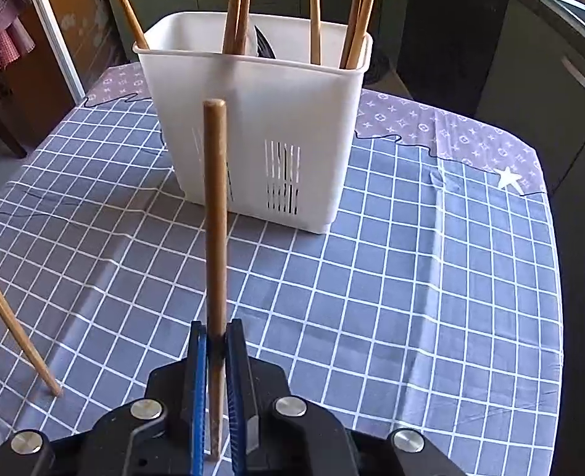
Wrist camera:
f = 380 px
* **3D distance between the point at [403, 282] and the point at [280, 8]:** 166 cm
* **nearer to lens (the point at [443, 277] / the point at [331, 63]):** the point at [331, 63]
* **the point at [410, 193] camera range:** 35 cm
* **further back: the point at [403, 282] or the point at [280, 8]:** the point at [280, 8]
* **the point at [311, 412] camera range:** 8 cm
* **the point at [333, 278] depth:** 30 cm
